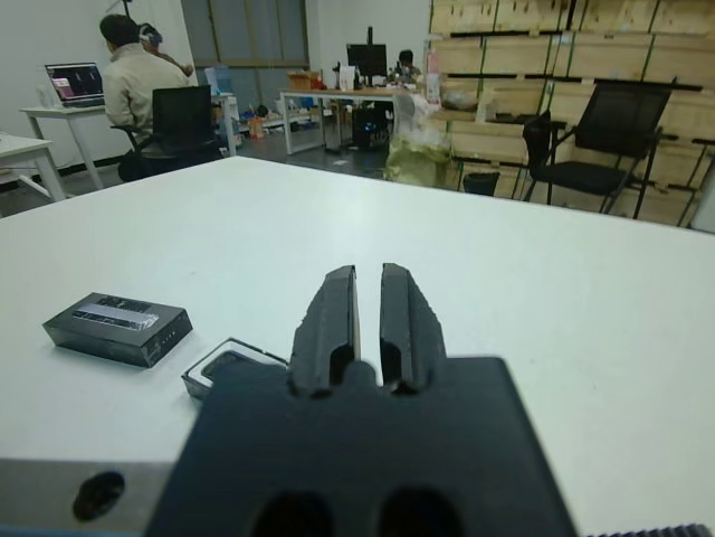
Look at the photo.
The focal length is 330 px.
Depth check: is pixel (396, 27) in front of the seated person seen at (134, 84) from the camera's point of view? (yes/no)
no
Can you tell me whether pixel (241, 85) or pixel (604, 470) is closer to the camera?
pixel (604, 470)
